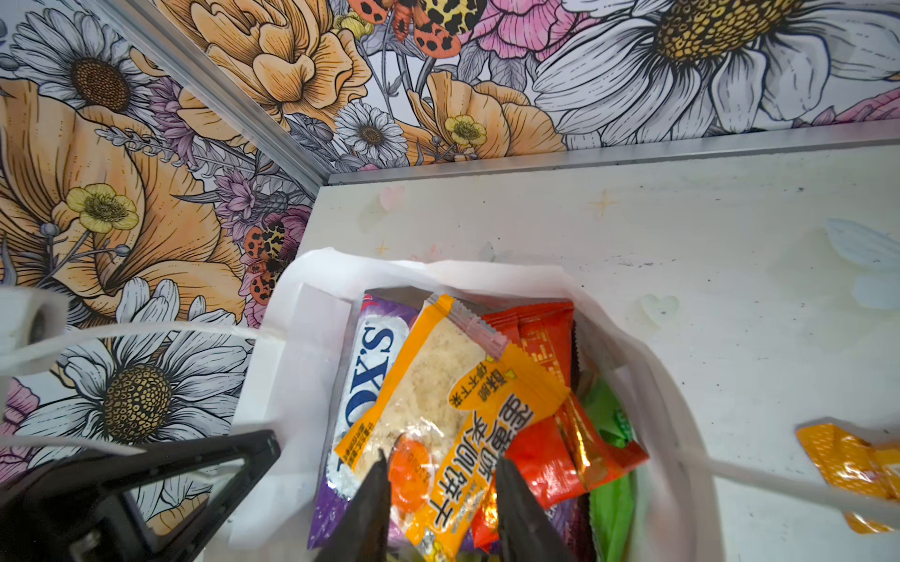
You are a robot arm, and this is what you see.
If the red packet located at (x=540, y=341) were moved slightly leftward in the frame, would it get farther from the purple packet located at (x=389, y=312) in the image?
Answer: No
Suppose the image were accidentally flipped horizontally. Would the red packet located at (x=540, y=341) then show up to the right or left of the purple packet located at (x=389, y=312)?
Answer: Left
